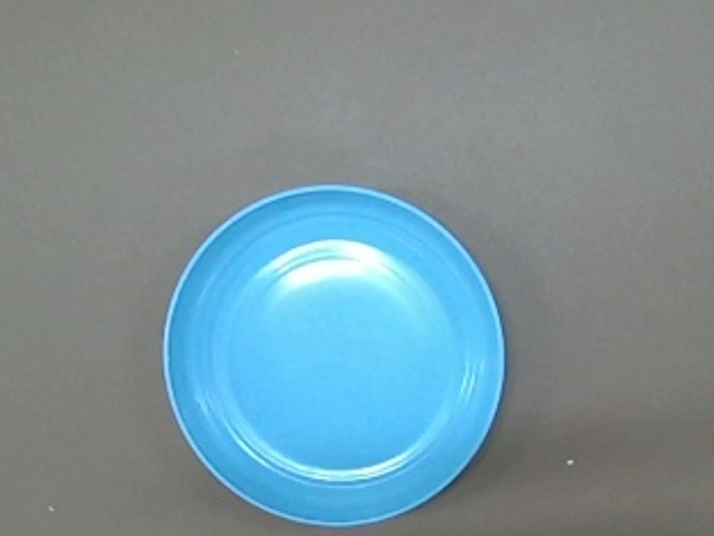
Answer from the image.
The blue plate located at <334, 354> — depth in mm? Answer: 527 mm
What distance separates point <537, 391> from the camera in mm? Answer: 519 mm
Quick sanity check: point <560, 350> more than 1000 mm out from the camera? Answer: no
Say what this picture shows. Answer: A round, shiny blue plate lies on a plain grey surface.
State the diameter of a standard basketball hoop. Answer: A standard basketball hoop is about 46 centimetres (18 inches) in diameter.
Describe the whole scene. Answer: A single round blue plate with a raised rim rests on a flat grey surface, seen from above. Light reflects off its glossy centre and edges. The surface around it is bare apart from a few tiny pale specks.
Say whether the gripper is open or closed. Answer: No gripper is visible.
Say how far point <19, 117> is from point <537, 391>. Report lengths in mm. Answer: 349 mm
